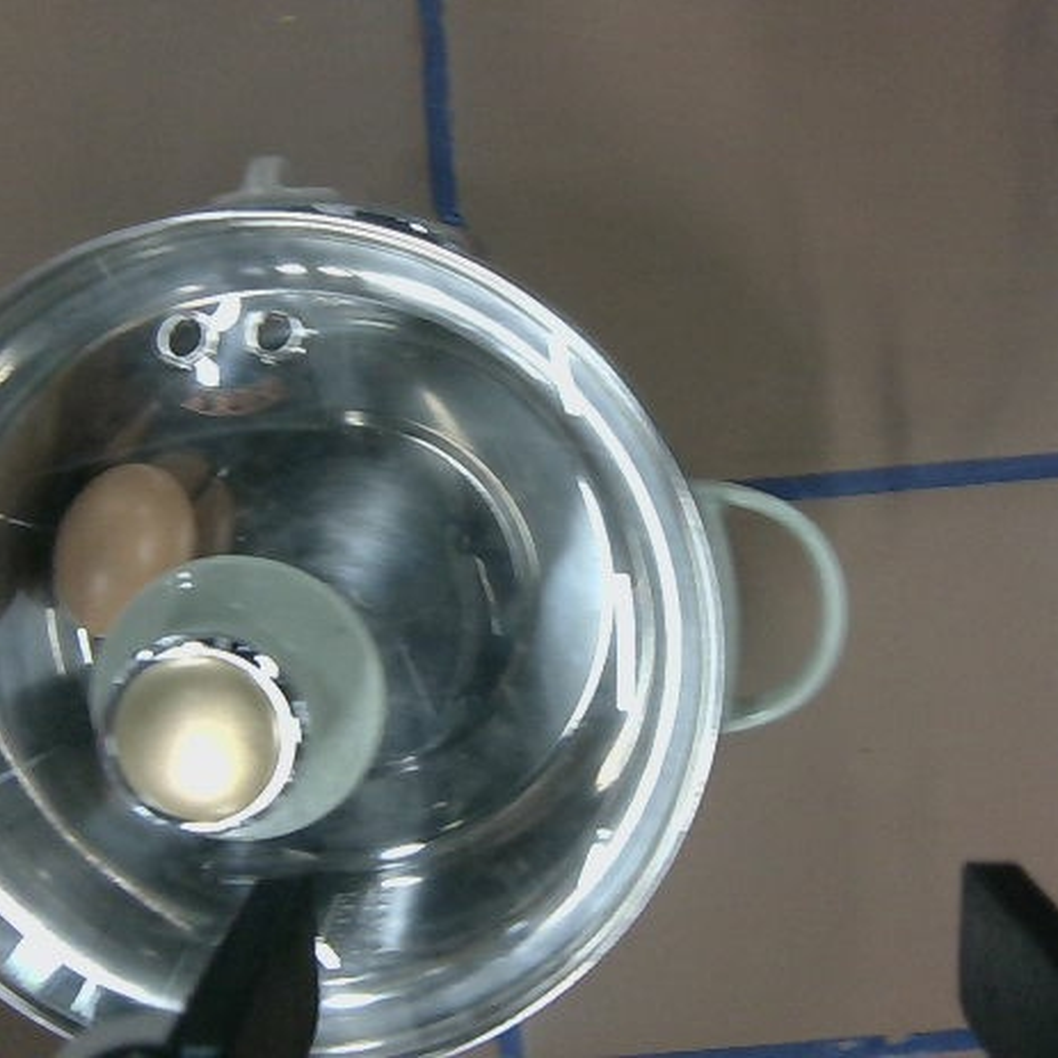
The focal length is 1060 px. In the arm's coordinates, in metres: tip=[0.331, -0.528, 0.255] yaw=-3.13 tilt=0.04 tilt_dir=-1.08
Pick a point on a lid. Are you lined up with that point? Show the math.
Lid: at (451, 423)
Spot straight below the gripper: (600, 648)
Error right in the image ≈ -0.049 m
Error up in the image ≈ 0.077 m
Image right, in the arm's axes = (cos(yaw), sin(yaw)) = (cos(-3.13), sin(-3.13)) = (-1.000, -0.012)
Image up, in the arm's axes = (-sin(yaw), cos(yaw)) = (0.012, -1.000)
Move = error right · image right + error up · image up = -0.049 · (-1.000, -0.012) + 0.077 · (0.012, -1.000) = (0.050, -0.076) m
Target = tip + move = (0.331, -0.528) + (0.050, -0.076) = (0.381, -0.604) m
Length of the move = √(0.050² + (-0.076)²) = 0.091 m
Lined up (within 0.02 m)? 0.091 ≥ 0.02, so no
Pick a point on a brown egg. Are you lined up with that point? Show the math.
Brown egg: at (126, 531)
Spot straight below the gripper: (600, 648)
Error right in the image ≈ -0.154 m
Error up in the image ≈ 0.044 m
Image right, in the arm's axes = (cos(yaw), sin(yaw)) = (cos(-3.13), sin(-3.13)) = (-1.000, -0.012)
Image up, in the arm's axes = (-sin(yaw), cos(yaw)) = (0.012, -1.000)
Move = error right · image right + error up · image up = -0.154 · (-1.000, -0.012) + 0.044 · (0.012, -1.000) = (0.155, -0.042) m
Target = tip + move = (0.331, -0.528) + (0.155, -0.042) = (0.486, -0.570) m
Length of the move = √(0.155² + (-0.042)²) = 0.161 m
Lined up (within 0.02 m)? 0.161 ≥ 0.02, so no
